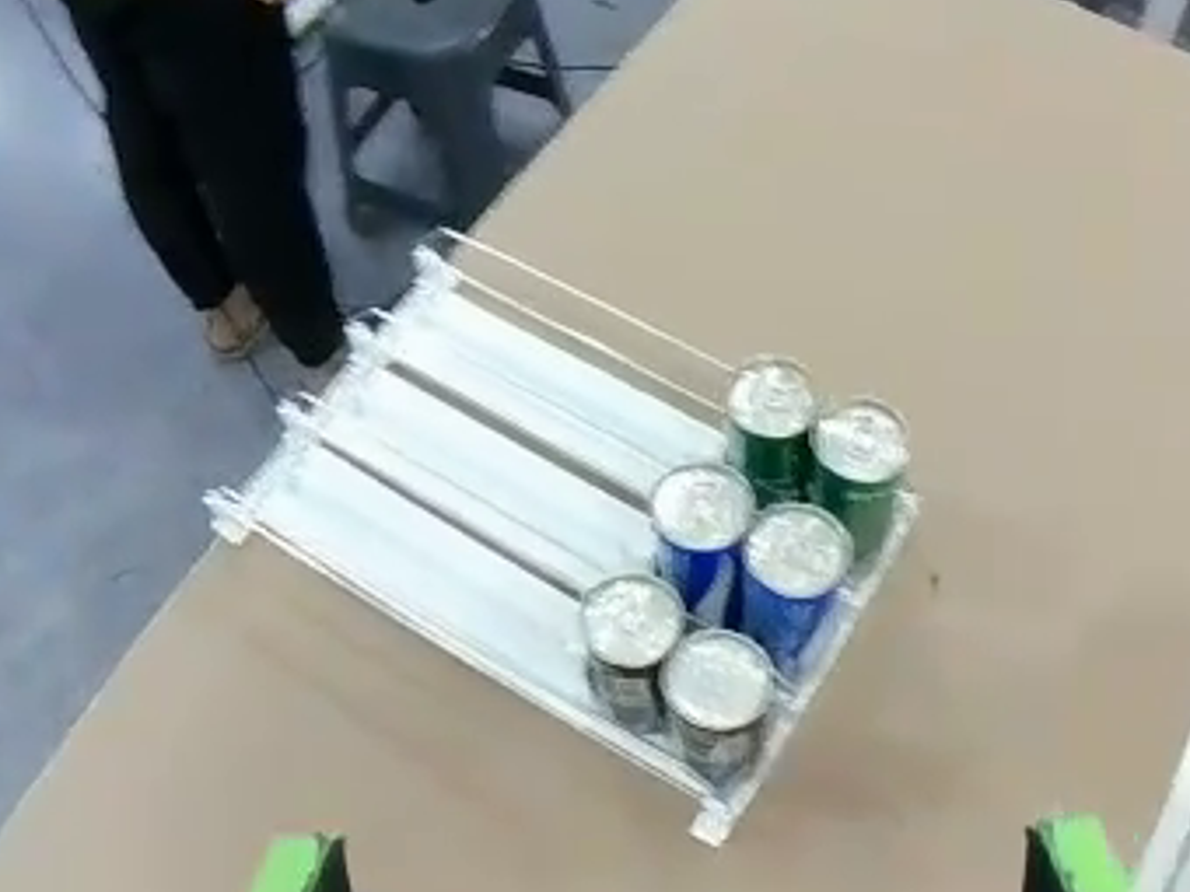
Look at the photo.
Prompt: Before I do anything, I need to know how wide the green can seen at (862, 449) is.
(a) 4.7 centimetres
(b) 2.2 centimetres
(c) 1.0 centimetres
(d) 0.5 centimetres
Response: a

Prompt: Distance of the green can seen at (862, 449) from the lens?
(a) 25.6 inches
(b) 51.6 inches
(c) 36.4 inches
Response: a

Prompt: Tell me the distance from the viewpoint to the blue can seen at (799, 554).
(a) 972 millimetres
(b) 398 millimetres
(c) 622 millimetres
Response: c

